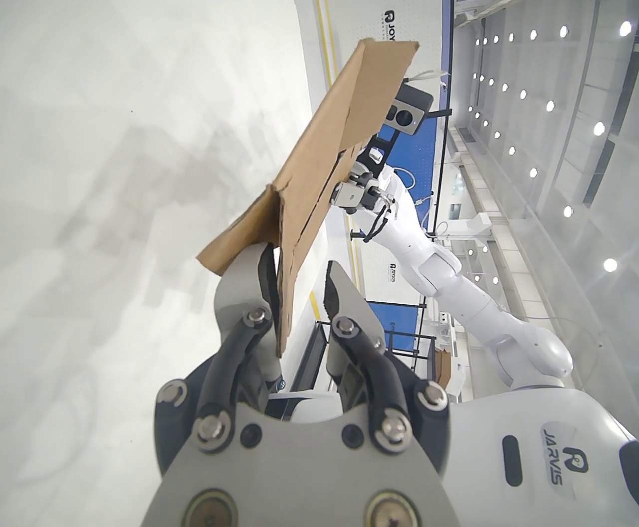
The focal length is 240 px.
What's the camera's distance to the spot at pixel (509, 105), in millimetres? Roughly is fine.
The spot at pixel (509, 105) sits about 4444 mm away.

Need the camera-distance difference: the spot at pixel (136, 28) minus the spot at pixel (245, 300). Report lengths in millimetres. Roughly is fine.
Roughly 81 mm.

Which sits in front relative to the camera, the spot at pixel (508, 202) or the spot at pixel (203, 370)?
The spot at pixel (203, 370) is closer.

What's the 3D distance the spot at pixel (508, 202) to the spot at pixel (110, 310), in millimetres? Roughly is fine.
6482 mm or so.

Answer this for the image: the spot at pixel (110, 310) closer to the camera than the spot at pixel (396, 125)? Write 1 for yes and 0 for no.
1

Give an estimate of the distance between the spot at pixel (203, 370) and the spot at pixel (509, 105). Report lengths in millimetres. Roughly is fine.
6846 mm or so.

